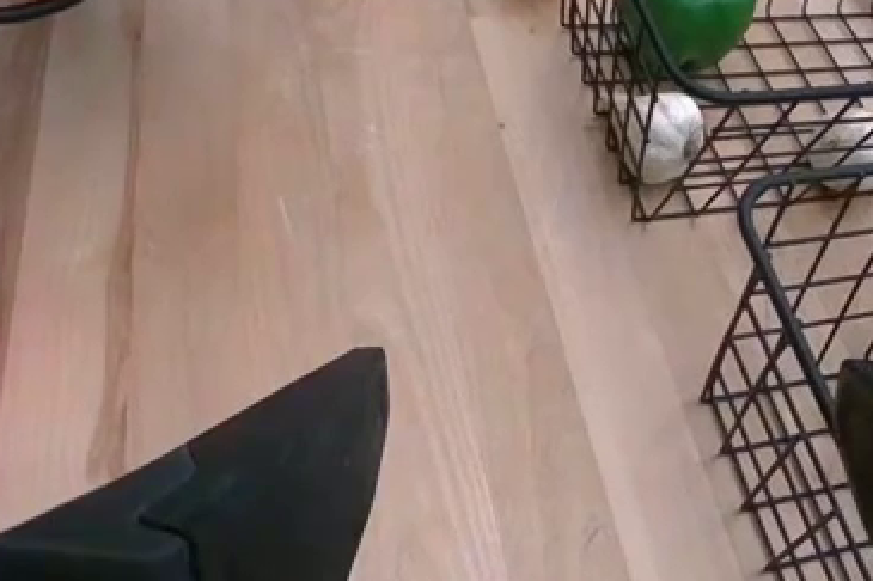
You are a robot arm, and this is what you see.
Q: Which image half, left or right, should the arm drop a lid in so it is on the other side from the garlic bulb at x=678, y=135?
A: left
Q: In standard image coordinates, is the x value of the garlic bulb greater than half the image width?
A: yes
